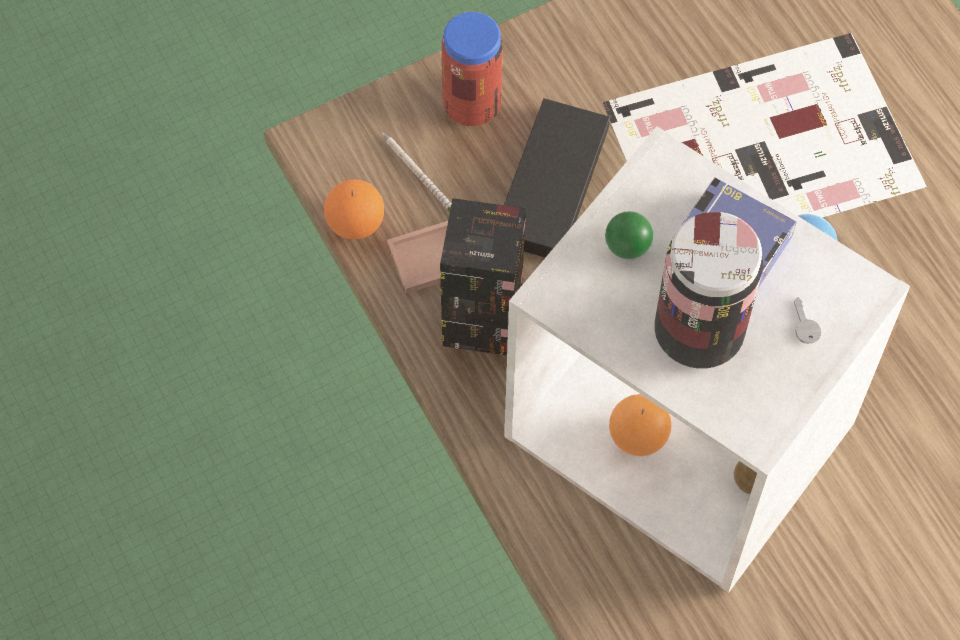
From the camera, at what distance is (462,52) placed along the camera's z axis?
7.112 feet

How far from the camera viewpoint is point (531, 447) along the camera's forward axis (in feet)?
6.910

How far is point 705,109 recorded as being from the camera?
2.297 m

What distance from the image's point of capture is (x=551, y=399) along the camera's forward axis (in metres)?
2.130

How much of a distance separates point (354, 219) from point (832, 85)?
1.839 ft

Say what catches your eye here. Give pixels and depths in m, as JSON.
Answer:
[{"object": "jar", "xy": [472, 69], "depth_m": 2.181}]

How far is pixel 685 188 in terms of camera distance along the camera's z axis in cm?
190.1

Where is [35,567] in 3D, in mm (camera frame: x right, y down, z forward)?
(-647, 360, 3038)

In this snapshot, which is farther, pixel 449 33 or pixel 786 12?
pixel 786 12

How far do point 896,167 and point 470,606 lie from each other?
1056 millimetres

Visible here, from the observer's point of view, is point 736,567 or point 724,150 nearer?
point 736,567

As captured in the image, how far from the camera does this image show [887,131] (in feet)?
7.496

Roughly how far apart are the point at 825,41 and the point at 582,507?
0.627 m

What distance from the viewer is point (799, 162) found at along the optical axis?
89.25 inches

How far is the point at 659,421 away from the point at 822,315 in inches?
10.70

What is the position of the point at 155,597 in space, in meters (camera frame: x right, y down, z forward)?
(-0.470, 0.402, 3.019)

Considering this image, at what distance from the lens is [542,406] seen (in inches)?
83.71

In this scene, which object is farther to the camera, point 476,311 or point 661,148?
point 476,311
